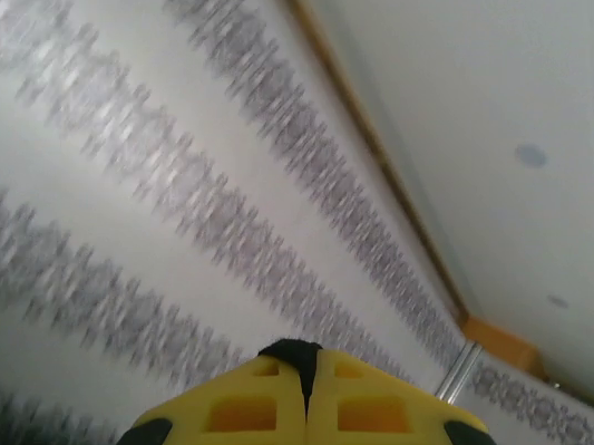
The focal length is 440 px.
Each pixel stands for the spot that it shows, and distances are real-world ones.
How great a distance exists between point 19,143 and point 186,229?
0.17 m

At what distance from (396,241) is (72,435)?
501 millimetres

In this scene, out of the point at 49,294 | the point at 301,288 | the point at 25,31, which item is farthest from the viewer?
the point at 301,288

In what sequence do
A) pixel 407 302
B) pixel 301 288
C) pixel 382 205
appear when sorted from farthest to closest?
pixel 407 302
pixel 382 205
pixel 301 288

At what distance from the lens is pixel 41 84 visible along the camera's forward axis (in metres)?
0.32

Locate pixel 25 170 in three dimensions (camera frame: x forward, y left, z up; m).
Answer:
(0.334, 0.208, 0.040)

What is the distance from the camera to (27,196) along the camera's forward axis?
1.120 feet

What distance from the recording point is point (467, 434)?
0.201 ft

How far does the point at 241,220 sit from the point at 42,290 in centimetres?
20.2

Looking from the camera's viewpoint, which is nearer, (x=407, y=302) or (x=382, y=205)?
(x=382, y=205)

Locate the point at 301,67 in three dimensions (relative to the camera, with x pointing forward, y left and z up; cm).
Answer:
(47.7, -0.5, 17.0)

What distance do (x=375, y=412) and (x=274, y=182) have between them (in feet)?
1.44

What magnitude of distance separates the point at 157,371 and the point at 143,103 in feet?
0.93

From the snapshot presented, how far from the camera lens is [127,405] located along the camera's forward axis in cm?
46.3

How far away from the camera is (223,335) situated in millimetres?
522

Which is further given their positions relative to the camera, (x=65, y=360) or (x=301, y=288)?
(x=301, y=288)

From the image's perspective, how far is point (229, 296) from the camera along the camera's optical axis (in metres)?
0.51

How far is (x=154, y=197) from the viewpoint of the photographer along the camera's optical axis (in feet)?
1.35

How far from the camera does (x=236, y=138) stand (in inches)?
17.80

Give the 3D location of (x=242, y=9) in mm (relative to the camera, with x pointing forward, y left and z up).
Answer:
(411, 52, 202)

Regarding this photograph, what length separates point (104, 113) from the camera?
14.16 inches

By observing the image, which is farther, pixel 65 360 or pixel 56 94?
pixel 65 360

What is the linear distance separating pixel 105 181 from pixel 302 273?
0.943ft
